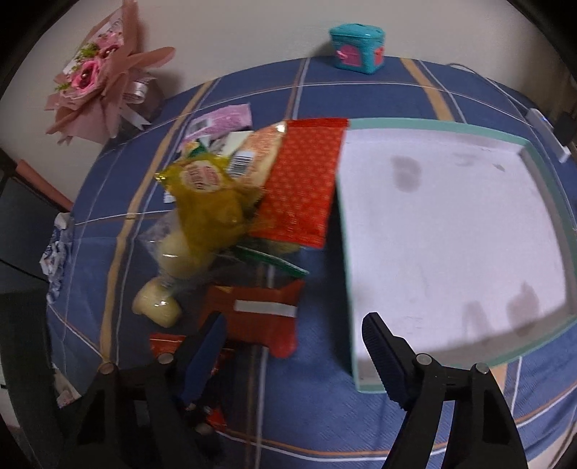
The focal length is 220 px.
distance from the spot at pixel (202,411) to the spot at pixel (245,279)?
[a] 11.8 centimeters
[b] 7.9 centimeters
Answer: a
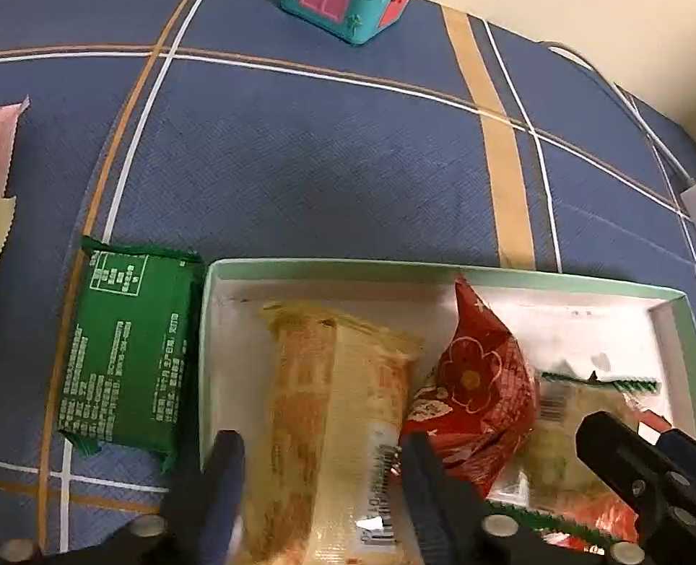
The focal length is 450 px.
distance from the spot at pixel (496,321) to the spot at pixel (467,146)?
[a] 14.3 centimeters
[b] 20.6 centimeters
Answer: a
